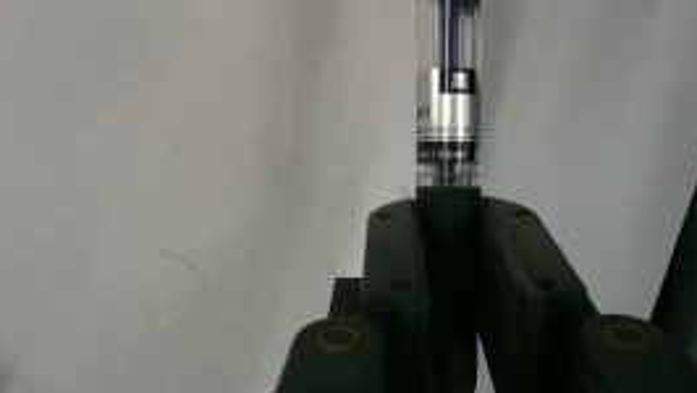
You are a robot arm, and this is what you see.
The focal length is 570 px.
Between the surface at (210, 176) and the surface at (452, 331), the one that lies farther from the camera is the surface at (210, 176).
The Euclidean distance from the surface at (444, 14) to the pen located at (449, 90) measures 11 mm.
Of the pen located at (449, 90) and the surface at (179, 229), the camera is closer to the pen located at (449, 90).
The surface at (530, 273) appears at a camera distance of 71 mm.
